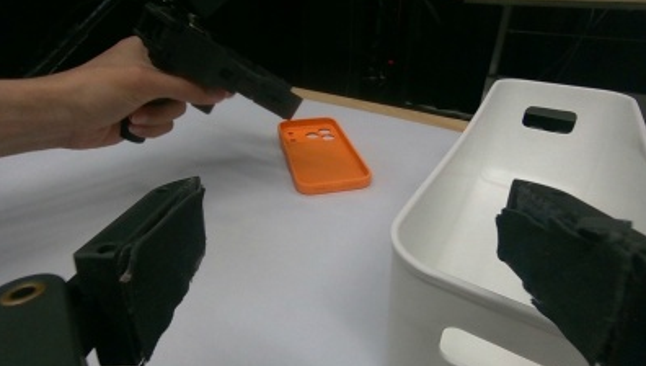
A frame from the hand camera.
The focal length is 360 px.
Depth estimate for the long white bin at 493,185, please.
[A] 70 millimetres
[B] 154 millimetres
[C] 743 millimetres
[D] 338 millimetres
[D]
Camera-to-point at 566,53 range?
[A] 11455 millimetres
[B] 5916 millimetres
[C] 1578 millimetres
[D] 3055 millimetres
[C]
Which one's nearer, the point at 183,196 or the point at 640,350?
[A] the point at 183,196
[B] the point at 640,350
[B]
